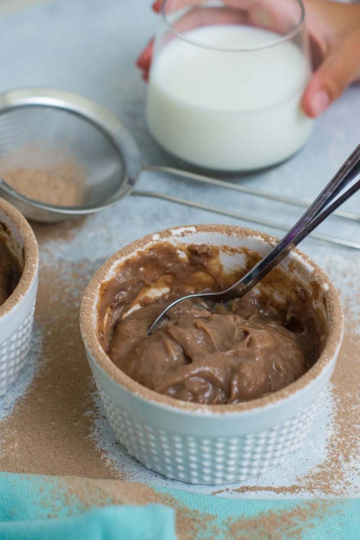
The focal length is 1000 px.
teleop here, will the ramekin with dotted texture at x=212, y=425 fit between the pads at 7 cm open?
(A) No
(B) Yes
A
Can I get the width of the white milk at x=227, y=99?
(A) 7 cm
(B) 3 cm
A
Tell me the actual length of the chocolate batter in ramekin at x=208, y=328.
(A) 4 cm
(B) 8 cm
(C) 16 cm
B
